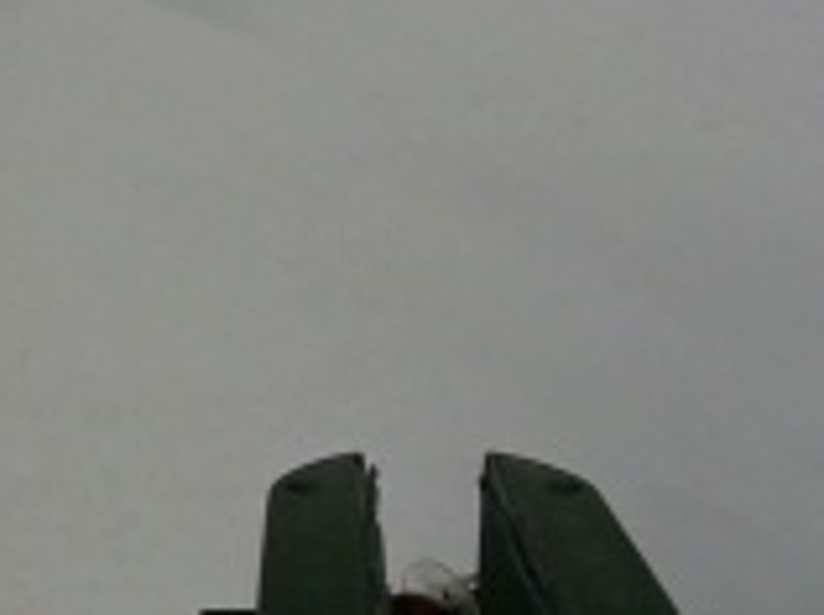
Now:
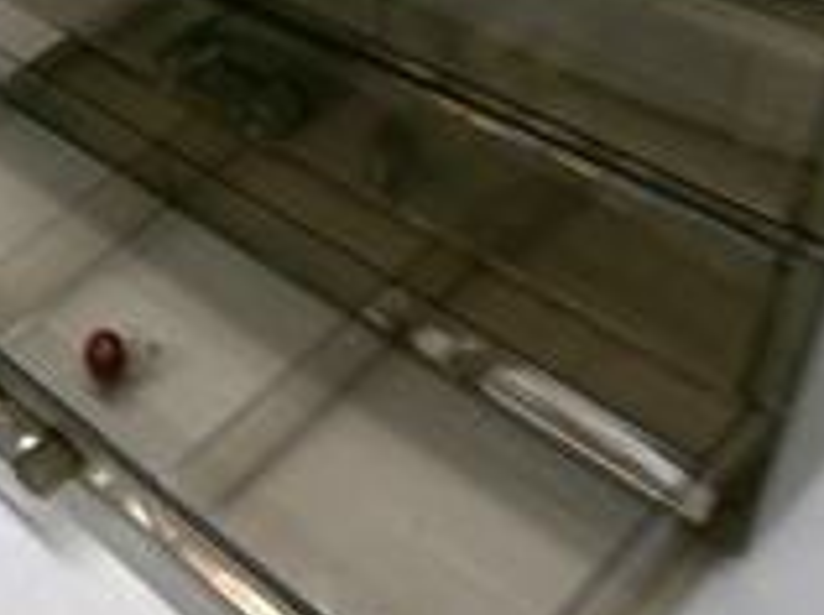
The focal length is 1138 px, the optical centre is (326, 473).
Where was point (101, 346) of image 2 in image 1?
out of view
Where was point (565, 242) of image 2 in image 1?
out of view
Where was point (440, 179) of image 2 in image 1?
out of view
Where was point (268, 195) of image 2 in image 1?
out of view
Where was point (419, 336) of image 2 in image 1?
out of view
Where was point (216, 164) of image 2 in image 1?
out of view
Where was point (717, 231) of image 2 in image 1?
out of view
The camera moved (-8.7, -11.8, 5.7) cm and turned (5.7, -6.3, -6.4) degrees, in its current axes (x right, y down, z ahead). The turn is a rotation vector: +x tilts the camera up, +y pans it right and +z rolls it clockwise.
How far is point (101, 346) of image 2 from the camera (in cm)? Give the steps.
Same point in image 1: out of view, so can't triangulate
Depth by eye ≈ 23.4 cm
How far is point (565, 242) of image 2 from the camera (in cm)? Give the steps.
Same point in image 1: out of view, so can't triangulate
Depth by eye ≈ 17.8 cm
